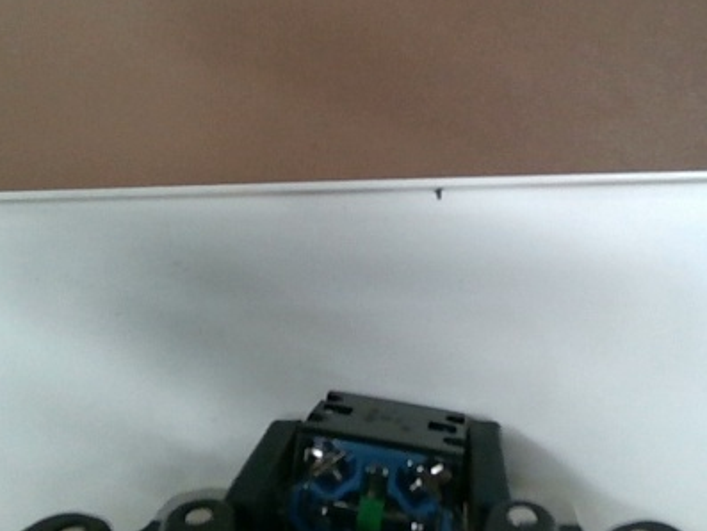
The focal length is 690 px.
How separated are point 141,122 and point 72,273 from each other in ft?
0.796

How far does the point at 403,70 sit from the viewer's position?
36.2 centimetres

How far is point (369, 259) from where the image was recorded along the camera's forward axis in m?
0.163

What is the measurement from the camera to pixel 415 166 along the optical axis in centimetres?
36.7

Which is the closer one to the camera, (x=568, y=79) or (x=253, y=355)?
(x=253, y=355)

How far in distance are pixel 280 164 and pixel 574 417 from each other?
0.855 feet

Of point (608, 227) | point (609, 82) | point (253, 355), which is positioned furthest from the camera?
point (609, 82)

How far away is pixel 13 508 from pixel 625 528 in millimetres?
162

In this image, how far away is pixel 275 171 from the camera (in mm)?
386

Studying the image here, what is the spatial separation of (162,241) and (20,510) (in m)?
0.086

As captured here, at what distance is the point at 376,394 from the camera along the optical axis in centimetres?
16.7

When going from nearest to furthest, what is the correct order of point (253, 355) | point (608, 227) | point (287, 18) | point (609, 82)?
point (608, 227) → point (253, 355) → point (609, 82) → point (287, 18)

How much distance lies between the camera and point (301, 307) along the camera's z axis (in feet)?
0.553

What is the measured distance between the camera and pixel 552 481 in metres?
0.164

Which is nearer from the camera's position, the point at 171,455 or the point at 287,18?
the point at 171,455

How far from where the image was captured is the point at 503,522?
11.5 centimetres

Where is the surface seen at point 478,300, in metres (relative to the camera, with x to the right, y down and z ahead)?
(0.029, 0.008, 0.158)

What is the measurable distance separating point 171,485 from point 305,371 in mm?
48

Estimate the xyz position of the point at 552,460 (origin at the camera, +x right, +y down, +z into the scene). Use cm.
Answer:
(4.7, 4.6, 16.2)

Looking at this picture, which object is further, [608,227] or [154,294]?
[154,294]

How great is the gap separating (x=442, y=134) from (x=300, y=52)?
9.1 cm

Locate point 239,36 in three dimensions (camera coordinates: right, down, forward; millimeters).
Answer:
(-63, -127, 382)

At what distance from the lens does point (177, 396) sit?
0.181 m
